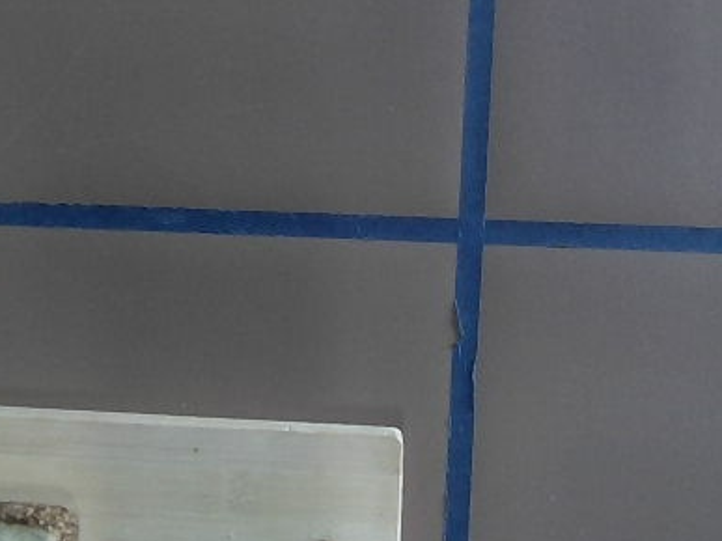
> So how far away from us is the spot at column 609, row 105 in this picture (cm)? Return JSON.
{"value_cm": 34.0}
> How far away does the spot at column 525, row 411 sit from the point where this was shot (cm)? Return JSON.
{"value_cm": 34.6}
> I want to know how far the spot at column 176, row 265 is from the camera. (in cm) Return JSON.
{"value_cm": 35.3}
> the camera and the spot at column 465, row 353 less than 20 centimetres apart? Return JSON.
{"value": false}
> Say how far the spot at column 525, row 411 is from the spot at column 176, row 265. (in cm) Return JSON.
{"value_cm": 15.3}
